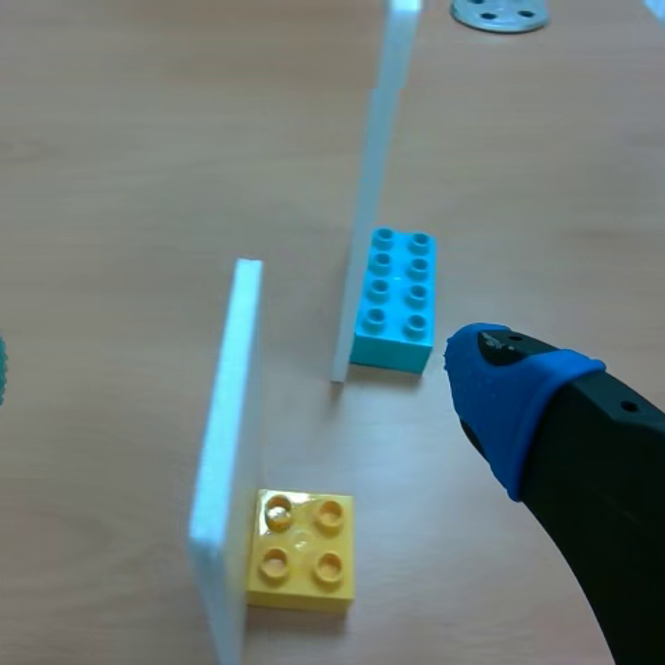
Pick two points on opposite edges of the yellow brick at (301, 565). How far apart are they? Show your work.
Real span ≈ 3.5 cm
Edges: (299, 608), (307, 493)
Apparent span = √((307 - 299)² + (608 - 493)²) = 115 px
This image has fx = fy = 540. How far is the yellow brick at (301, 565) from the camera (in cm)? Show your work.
Distance from the camera = focal length · real span / apparent span = 540 · 3.5 / 115 = 16.4 cm
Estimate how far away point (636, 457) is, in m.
0.070
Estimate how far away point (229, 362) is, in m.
0.106
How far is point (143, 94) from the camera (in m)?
0.379
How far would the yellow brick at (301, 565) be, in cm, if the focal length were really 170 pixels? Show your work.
Distance from the camera = focal length · real span / apparent span = 170 · 3.5 / 115 = 5.2 cm
